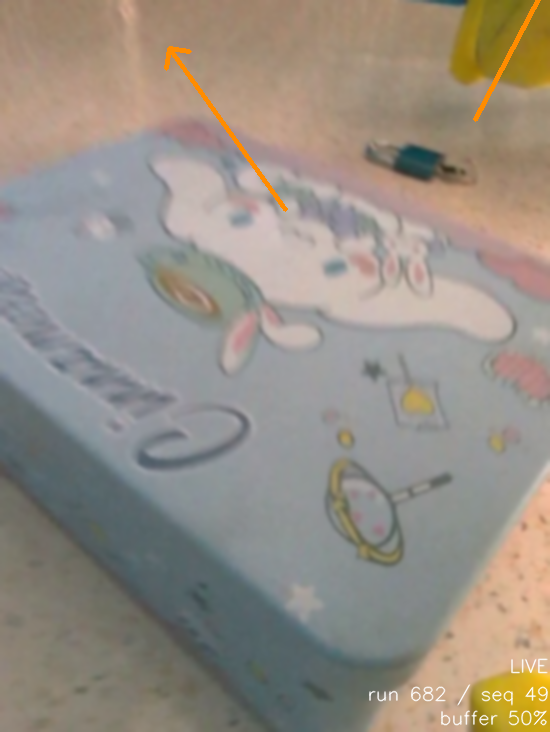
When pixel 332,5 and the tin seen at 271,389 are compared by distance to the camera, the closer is the tin seen at 271,389.
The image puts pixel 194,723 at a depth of 14.7cm.
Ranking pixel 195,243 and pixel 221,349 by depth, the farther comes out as pixel 195,243.
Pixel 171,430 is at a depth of 12.0cm.
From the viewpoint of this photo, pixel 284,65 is 49.9cm away.
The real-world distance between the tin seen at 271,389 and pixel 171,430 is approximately 2.3cm.
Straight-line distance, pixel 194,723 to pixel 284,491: 8.0cm.
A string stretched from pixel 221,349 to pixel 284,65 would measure 43.7cm.
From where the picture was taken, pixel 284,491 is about 11.0cm away.
